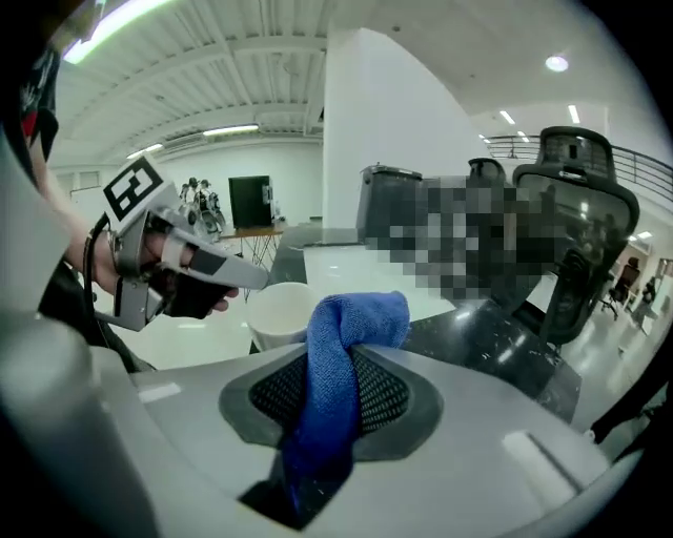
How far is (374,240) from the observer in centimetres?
74.6

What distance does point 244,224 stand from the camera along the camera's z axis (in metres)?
1.36

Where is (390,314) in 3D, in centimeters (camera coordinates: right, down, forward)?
(4.2, 3.7, 11.4)

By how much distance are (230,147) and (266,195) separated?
3381 mm

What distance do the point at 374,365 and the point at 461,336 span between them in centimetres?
22.8

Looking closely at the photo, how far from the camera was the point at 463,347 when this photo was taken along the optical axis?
0.18 m

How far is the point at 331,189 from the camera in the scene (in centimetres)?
111.1

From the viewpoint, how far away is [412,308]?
276mm

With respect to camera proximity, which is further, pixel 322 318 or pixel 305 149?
pixel 305 149

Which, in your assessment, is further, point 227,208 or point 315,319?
point 227,208

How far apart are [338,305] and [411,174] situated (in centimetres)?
155.3

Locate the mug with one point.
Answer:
(281, 312)

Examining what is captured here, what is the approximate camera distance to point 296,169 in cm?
359.5

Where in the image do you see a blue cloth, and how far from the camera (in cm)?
[342,346], 9.7 cm

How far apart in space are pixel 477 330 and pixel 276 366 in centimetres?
31.8

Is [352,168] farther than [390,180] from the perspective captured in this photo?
No

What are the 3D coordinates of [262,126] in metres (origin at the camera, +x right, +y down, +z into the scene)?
(-1.664, -3.166, 2.710)

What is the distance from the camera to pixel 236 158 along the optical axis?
10.117ft

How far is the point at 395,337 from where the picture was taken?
0.11m
